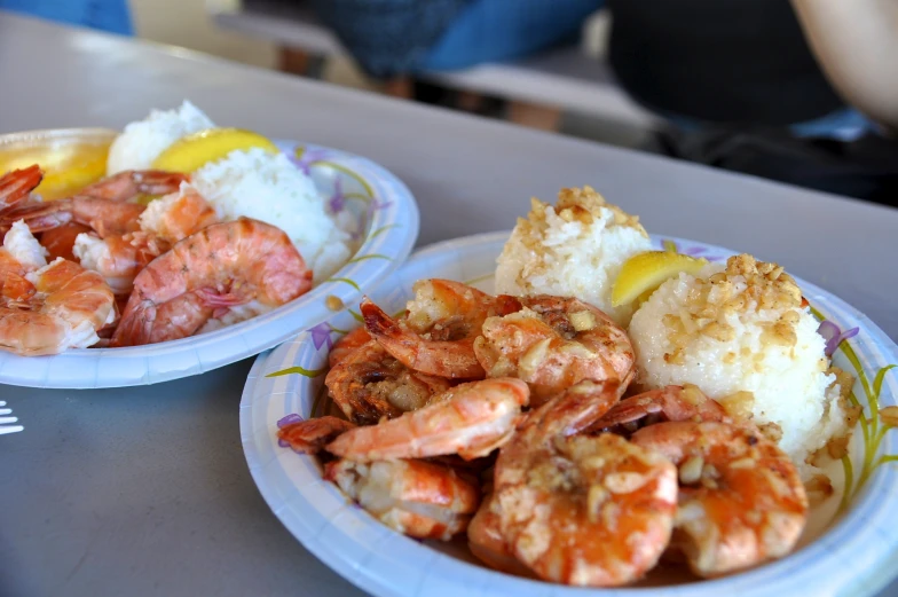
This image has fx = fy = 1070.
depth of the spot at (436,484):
31.9 centimeters
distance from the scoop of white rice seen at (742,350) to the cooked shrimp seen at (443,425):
11.1 centimeters
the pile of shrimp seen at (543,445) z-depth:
31.6 centimeters
